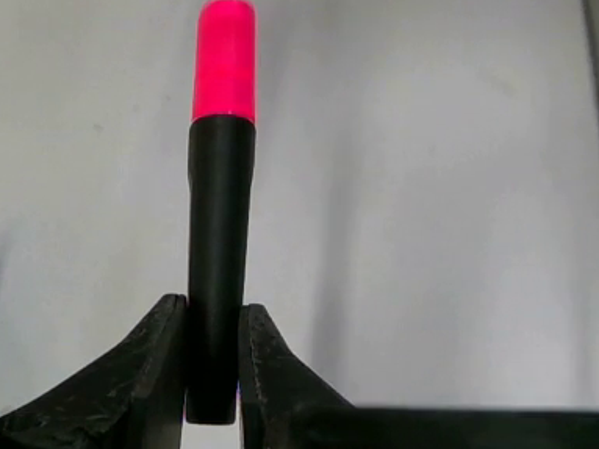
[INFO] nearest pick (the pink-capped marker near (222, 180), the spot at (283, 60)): pink-capped marker near (222, 180)
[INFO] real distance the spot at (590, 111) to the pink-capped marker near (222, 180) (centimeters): 42.8
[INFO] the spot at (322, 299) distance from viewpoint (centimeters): 41.5
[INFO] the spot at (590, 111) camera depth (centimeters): 49.3
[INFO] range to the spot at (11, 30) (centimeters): 62.0
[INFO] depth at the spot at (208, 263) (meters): 0.143
